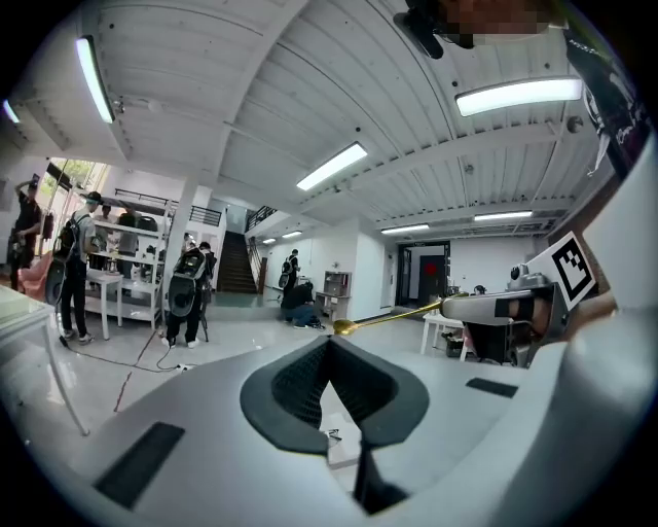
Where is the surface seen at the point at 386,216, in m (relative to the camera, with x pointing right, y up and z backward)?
(1.581, 1.208, -3.920)

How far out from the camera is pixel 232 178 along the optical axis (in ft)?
8.90

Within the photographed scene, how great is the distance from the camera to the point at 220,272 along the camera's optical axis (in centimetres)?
441.4

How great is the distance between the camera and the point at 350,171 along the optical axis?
92.78 inches

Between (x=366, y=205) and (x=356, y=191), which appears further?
(x=366, y=205)

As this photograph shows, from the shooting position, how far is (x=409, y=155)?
5.734ft

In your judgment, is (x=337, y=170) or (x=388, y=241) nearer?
(x=337, y=170)

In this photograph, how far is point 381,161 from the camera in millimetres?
2011

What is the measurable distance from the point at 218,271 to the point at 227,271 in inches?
11.80

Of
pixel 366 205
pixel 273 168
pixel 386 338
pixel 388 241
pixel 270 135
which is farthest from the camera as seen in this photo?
pixel 388 241

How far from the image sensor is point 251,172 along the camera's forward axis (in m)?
2.52

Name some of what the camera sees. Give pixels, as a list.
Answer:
- spoon (385, 318)

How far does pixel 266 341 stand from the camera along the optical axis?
2.27 m

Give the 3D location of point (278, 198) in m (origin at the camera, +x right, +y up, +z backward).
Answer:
(-1.158, 1.506, -3.433)

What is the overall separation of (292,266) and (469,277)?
213.05 inches

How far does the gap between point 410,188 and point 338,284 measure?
2.74m

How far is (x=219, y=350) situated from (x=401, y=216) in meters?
4.67

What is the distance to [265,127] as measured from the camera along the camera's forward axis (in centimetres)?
153.6
